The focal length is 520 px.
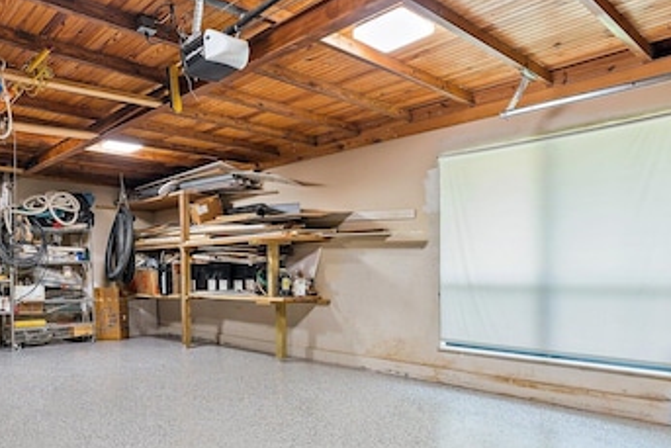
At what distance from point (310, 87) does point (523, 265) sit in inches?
90.4

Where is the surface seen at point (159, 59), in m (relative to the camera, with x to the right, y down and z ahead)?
(-1.33, -1.22, 3.79)

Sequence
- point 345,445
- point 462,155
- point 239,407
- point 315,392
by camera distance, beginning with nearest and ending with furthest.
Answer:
point 345,445, point 239,407, point 315,392, point 462,155

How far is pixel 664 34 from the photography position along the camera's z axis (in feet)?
13.3

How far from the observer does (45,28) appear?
3.17 m

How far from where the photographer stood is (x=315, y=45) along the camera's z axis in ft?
12.0

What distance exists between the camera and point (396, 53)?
13.1ft

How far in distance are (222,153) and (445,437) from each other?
186 inches

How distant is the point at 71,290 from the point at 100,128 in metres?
3.30

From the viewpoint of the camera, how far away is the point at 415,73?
4.30m

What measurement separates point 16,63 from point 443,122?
12.1ft

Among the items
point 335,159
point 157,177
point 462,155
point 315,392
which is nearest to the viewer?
point 315,392

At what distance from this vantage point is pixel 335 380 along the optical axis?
16.0ft

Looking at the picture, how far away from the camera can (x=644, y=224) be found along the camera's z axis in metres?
4.13

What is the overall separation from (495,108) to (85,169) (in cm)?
537

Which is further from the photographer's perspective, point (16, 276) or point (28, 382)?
point (16, 276)

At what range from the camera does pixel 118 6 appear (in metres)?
3.00

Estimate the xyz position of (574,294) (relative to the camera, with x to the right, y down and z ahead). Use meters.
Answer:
(1.76, 0.57, 4.38)

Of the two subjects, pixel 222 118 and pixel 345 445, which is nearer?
pixel 345 445

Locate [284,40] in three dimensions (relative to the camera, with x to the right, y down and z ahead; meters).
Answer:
(-0.34, -1.10, 3.26)

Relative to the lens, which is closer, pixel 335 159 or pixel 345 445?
pixel 345 445

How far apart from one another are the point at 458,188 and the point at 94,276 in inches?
220

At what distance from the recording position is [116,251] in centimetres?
749
